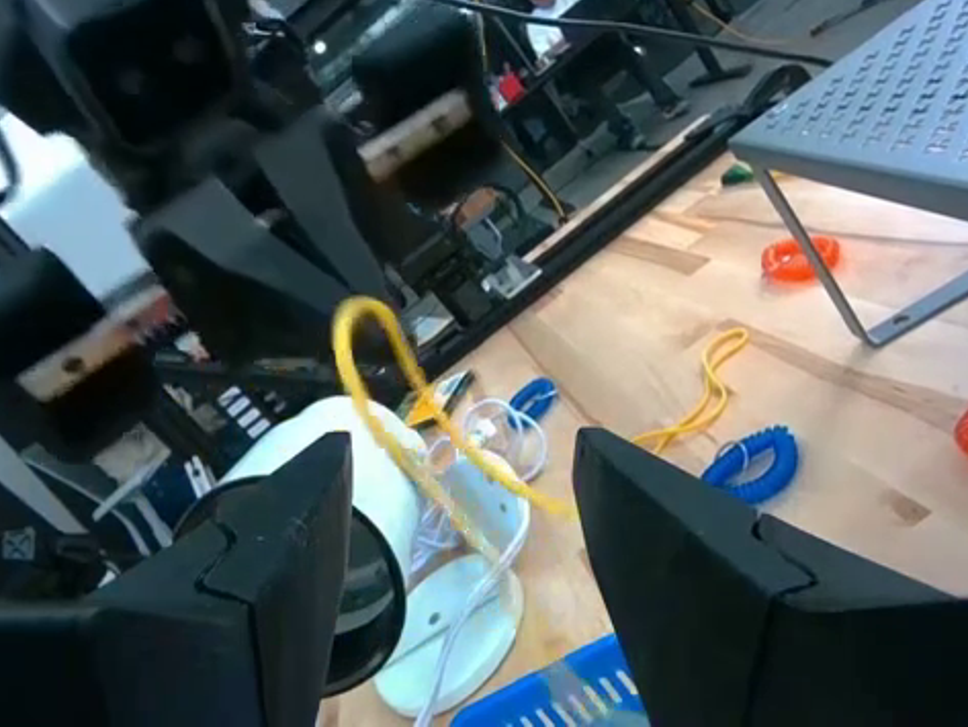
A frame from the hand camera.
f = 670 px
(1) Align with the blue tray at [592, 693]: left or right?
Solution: right
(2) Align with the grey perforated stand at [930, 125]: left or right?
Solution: right
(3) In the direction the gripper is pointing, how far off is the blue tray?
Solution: 0.091 m
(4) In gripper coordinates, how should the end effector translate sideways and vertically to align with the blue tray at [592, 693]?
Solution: right 0.055 m / down 0.148 m
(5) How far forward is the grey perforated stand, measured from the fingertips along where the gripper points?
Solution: 0.131 m
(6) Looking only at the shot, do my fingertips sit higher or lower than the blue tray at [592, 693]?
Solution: higher
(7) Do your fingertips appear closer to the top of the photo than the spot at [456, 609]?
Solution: yes
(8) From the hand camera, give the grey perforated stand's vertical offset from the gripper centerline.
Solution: up 0.051 m
